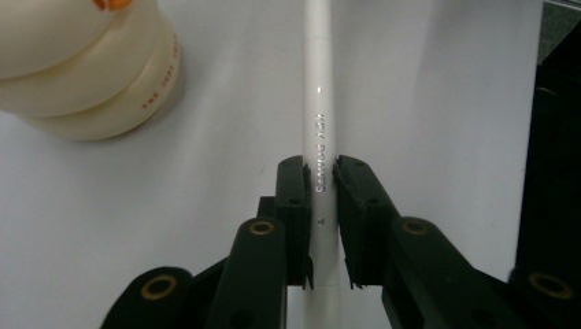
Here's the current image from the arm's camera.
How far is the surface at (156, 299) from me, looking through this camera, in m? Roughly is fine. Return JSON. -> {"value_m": 0.05}
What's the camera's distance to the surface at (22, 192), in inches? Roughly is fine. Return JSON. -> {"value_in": 7}
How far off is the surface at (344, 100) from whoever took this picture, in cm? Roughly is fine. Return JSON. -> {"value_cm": 20}
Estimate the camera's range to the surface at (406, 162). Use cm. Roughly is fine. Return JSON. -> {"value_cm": 18}
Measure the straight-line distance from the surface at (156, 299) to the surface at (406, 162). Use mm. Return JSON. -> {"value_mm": 164}
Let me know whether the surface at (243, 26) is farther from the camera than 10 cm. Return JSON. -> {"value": true}
